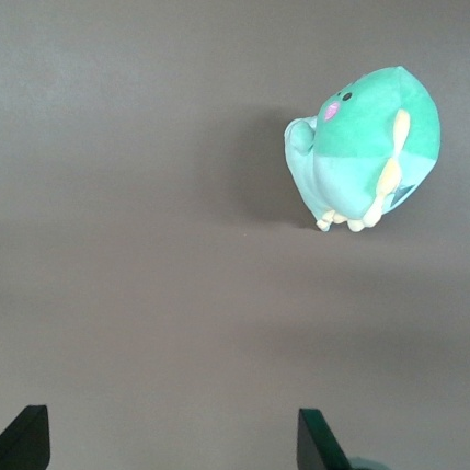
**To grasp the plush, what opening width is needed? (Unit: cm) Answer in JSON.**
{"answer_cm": 10.9}

